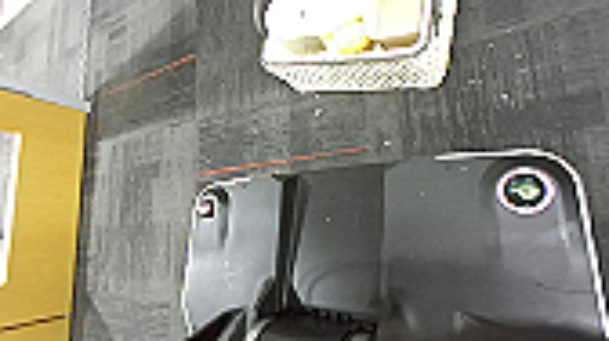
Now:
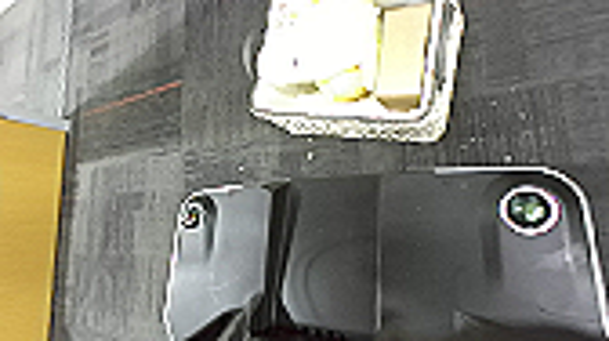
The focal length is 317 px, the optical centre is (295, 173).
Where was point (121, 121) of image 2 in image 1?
[139, 97]
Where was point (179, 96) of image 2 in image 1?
[194, 68]
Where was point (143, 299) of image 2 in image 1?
[161, 261]
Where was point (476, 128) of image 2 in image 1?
[475, 71]
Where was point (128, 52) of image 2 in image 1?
[144, 32]
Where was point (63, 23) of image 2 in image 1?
[82, 12]
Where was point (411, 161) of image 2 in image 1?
[414, 108]
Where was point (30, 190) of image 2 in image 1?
[54, 165]
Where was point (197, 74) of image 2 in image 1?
[210, 46]
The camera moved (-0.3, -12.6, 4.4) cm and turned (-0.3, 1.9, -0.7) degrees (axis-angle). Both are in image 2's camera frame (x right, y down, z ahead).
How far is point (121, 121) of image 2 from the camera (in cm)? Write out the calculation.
In image 1: (139, 97)
Lens distortion: small
With the camera's turn undone = (139, 97) rotated by (0.3, -1.9, 0.7) degrees = (126, 92)
Shift in y = 92 - 121 = -29 px
Pixels from centre = 92 - 173 = -81 px
Depth = (focal length * move down - pixels from centre * move ahead) / shift = (317 * (-12.6) - (-81) * 4.4) / (-29) = (-3994.2 - (-356.4)) / (-29) = -3637.8 / (-29) = 125.4 cm
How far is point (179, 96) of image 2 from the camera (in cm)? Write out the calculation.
In image 1: (194, 68)
Lens distortion: small
With the camera's turn undone = (194, 68) rotated by (0.3, -1.9, 0.7) degrees = (183, 64)
Shift in y = 64 - 96 = -32 px
Pixels from centre = 64 - 173 = -109 px
Depth = (focal length * move down - pixels from centre * move ahead) / shift = (317 * (-12.6) - (-109) * 4.4) / (-32) = (-3994.2 - (-479.6)) / (-32) = -3514.6 / (-32) = 109.8 cm
